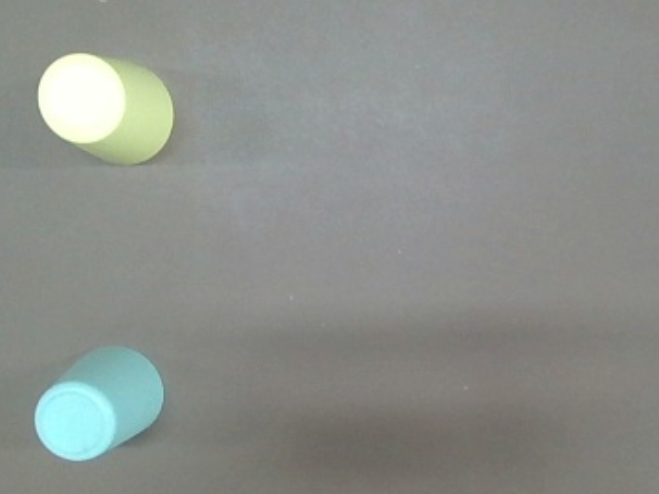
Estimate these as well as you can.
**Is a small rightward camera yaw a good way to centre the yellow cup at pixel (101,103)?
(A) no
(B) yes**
(A)

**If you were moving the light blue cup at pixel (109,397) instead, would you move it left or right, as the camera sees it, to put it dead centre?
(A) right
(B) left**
(A)

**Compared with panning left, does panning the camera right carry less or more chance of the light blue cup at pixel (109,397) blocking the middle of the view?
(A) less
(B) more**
(A)

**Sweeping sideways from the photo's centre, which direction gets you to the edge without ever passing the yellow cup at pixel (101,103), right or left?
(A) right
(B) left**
(A)

